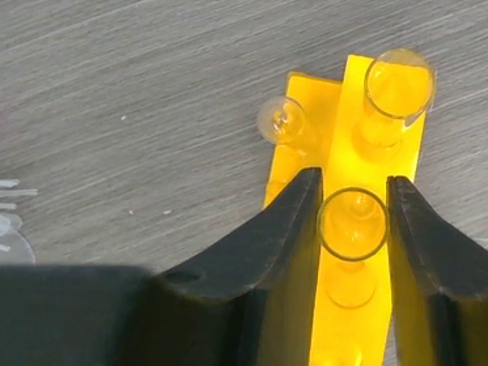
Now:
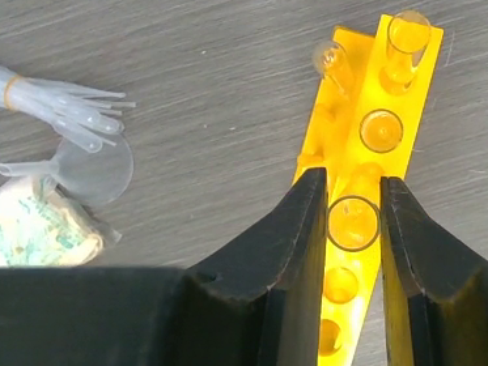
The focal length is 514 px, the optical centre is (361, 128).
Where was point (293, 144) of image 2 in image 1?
hidden
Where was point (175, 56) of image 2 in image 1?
[87, 125]
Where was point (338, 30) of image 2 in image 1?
[293, 78]
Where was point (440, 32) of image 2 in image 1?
[427, 72]
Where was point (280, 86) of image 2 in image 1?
[225, 153]
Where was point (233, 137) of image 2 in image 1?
[168, 224]
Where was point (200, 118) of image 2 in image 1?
[124, 202]
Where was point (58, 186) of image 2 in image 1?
out of view
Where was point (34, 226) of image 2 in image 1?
out of view
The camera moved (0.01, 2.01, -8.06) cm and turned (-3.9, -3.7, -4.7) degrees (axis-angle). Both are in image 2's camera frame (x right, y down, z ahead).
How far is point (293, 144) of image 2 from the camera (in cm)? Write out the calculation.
In image 1: hidden, so can't triangulate
Depth by eye ≈ 39.5 cm
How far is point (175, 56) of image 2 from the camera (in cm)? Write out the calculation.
In image 1: (87, 125)
Lens distortion: small
Corrected for the turn = (87, 125) rotated by (3.9, 3.7, 4.7) degrees = (130, 70)
Shift in x = 130 - 175 = -45 px
Pixels from centre = 130 - 361 = -231 px
Depth = (focal length × move right - pixels from centre × move ahead) / shift = (514 × 0.01 - (-231) × (-8.06)) / (-45) = (5.14 - 1861.86) / (-45) = -1856.72 / (-45) = 41.3 cm
